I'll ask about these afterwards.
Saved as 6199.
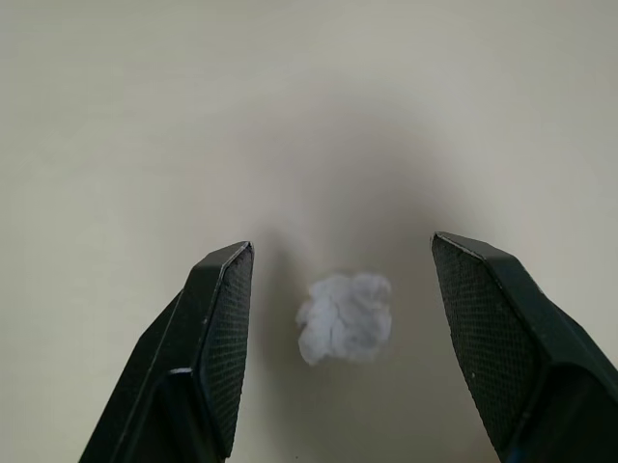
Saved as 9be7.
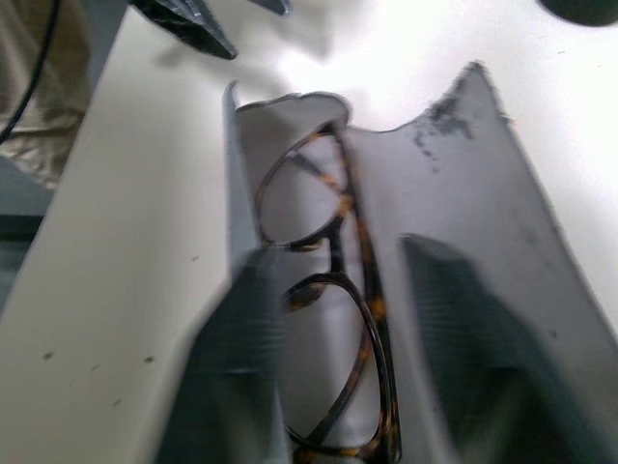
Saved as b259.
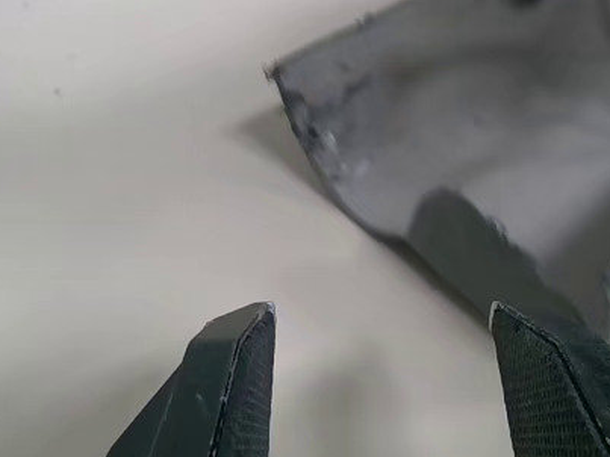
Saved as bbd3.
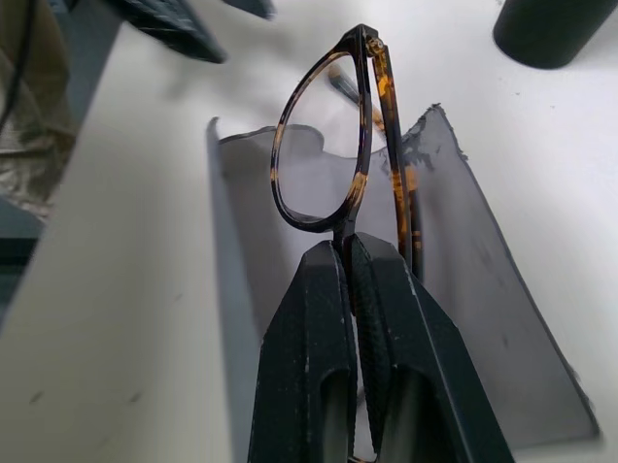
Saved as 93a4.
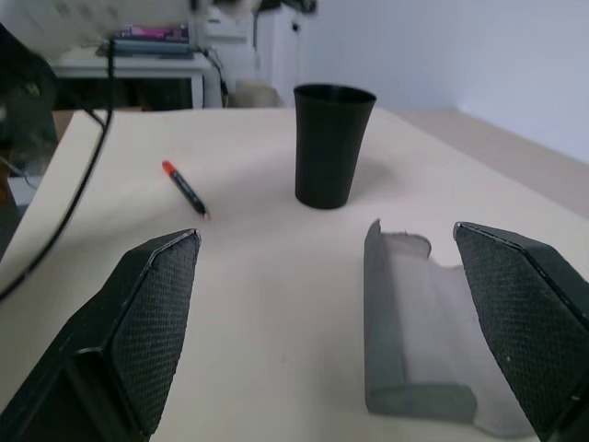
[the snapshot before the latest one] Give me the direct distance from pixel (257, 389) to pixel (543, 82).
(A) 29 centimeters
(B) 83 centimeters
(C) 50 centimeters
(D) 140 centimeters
(A)

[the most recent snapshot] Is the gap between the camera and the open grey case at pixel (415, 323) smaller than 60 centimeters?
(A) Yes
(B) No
(A)

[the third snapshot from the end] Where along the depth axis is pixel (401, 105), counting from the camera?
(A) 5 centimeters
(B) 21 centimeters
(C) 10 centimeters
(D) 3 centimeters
(B)

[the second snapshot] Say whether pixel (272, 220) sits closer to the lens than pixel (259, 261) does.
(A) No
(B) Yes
(A)

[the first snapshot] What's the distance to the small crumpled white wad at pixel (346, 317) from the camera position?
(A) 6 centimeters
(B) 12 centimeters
(B)

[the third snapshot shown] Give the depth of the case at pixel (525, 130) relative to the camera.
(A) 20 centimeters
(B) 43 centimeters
(A)

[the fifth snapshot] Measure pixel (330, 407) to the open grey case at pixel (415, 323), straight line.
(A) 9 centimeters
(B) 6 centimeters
(A)

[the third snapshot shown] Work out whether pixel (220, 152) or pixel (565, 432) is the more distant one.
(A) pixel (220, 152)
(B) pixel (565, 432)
(A)

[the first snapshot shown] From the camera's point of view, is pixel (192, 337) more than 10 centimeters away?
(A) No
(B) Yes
(A)

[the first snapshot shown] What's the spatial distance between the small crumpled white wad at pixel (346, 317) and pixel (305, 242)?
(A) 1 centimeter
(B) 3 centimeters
(B)

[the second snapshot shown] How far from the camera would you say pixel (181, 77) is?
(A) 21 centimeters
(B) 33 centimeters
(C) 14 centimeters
(A)

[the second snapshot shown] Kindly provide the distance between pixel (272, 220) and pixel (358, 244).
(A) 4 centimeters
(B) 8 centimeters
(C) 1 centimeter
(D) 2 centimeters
(A)

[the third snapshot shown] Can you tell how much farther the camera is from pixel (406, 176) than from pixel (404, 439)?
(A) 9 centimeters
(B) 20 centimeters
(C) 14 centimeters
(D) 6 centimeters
(D)

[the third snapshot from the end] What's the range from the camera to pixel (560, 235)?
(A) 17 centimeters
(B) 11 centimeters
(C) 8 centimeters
(A)

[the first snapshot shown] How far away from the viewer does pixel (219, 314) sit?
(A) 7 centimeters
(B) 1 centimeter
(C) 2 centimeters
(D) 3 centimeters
(A)

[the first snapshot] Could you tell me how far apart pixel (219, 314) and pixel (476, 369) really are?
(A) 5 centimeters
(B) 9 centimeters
(A)

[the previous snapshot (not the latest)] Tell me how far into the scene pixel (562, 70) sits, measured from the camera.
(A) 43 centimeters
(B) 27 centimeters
(B)

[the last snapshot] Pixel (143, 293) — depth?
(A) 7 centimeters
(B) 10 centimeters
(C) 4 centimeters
(A)

